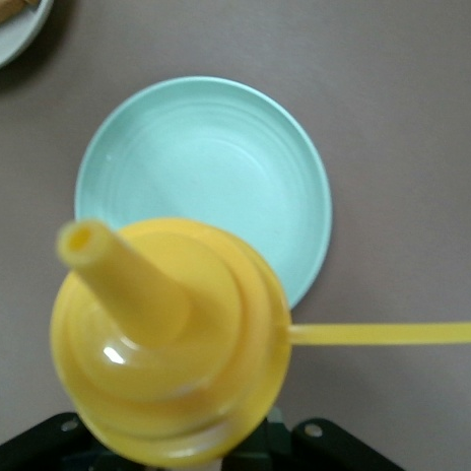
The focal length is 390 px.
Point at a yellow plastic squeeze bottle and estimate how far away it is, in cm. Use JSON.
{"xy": [173, 319], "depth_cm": 8.5}
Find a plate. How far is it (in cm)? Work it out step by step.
Location: (197, 147)
Edges: (100, 126), (330, 221)
Apparent size = √((330 − 100)² + (221 − 126)²) = 249 px
Physical size ≈ 18.7 cm
Depth = focal length × physical size ÷ apparent size = 390 × 18.7 ÷ 249 = 29.3 cm
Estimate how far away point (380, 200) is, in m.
0.294
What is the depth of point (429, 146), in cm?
28.2
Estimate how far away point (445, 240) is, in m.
0.289
